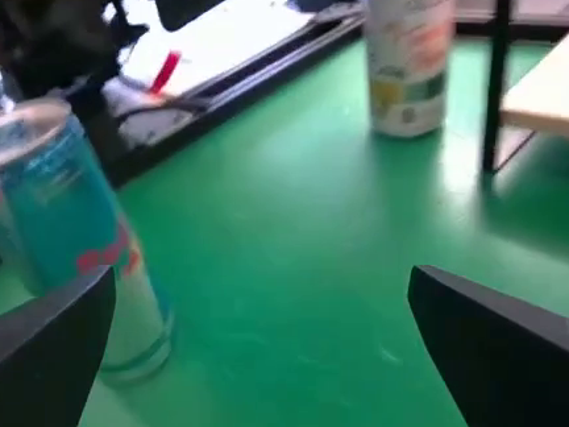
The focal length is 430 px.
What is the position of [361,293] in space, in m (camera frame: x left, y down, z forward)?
(-0.041, 0.043, 0.237)

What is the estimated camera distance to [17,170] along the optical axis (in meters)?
0.13

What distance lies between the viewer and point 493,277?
23.1 centimetres

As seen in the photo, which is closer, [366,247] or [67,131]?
[67,131]

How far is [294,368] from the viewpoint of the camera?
0.21 metres

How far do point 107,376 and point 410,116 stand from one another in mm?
263

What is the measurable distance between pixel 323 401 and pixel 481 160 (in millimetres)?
187

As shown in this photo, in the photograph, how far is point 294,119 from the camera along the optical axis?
0.40 m

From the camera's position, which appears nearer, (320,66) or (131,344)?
(131,344)

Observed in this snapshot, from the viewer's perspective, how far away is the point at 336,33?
0.49 m

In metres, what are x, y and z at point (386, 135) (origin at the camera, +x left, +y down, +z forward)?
(-0.079, -0.062, 0.351)

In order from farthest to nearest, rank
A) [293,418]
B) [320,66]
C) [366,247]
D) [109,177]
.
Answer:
1. [320,66]
2. [109,177]
3. [366,247]
4. [293,418]

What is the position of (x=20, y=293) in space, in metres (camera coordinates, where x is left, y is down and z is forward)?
(0.191, 0.058, 0.288)

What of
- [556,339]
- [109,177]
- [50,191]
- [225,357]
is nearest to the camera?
[556,339]

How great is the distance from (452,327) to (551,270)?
0.17 metres

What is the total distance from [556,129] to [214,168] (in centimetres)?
23.4

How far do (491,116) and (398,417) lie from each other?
0.587ft

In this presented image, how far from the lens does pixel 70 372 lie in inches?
3.10

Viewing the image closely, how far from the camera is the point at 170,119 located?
0.39 metres

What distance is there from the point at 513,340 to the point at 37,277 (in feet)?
0.48

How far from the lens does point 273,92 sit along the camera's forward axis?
17.61 inches

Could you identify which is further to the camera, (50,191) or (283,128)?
(283,128)

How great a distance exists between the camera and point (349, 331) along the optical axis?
220mm
